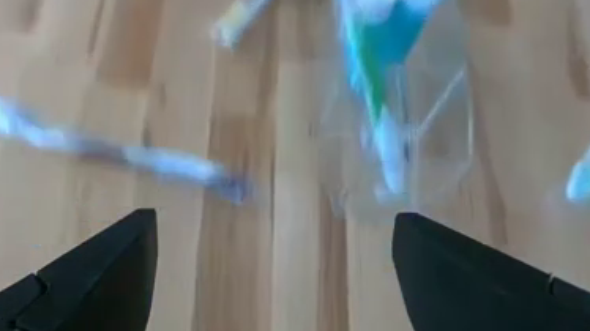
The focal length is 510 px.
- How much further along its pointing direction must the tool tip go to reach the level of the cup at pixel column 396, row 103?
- 0.244 metres forward.
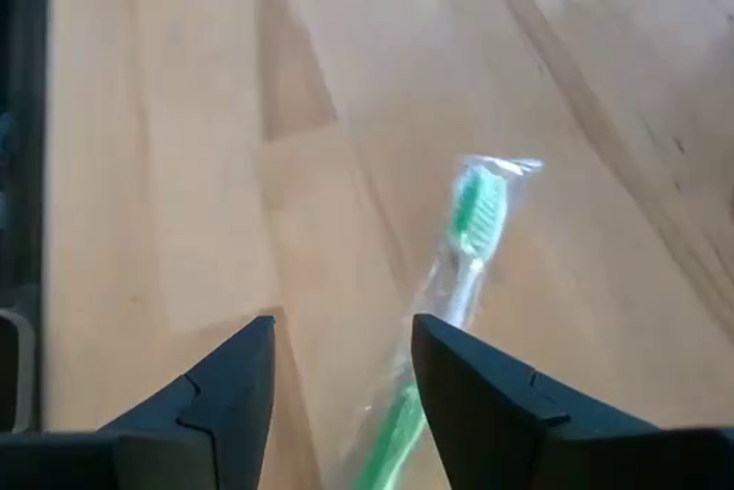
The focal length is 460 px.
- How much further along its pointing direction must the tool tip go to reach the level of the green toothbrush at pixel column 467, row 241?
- 0.047 metres forward.
